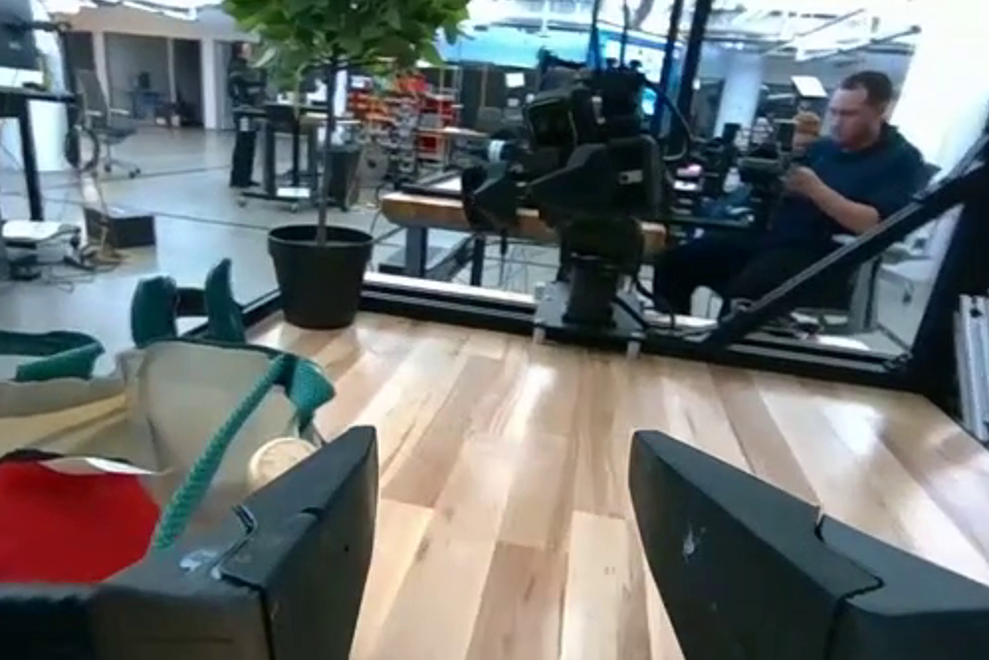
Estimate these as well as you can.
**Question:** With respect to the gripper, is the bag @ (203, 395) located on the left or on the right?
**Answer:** left

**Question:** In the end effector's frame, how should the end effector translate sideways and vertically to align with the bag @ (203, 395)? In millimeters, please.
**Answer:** left: 114, down: 51

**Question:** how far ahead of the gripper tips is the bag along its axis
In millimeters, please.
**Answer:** 151

